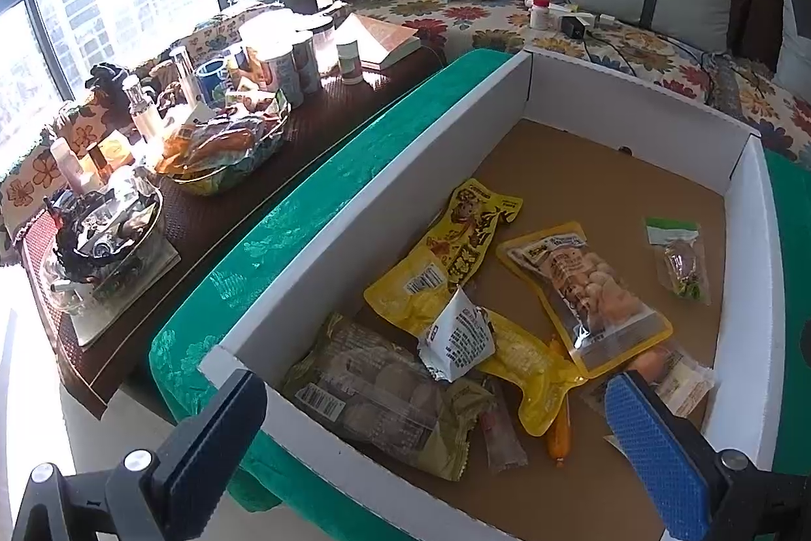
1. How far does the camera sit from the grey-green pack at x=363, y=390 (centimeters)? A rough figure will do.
roughly 24 centimeters
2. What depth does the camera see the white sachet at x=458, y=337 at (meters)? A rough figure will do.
roughly 0.24 meters
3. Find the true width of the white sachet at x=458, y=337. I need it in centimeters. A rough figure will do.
roughly 5 centimeters
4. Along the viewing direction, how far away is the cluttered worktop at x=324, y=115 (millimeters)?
roughly 683 millimeters
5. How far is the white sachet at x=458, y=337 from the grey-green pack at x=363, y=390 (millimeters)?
roughly 68 millimeters
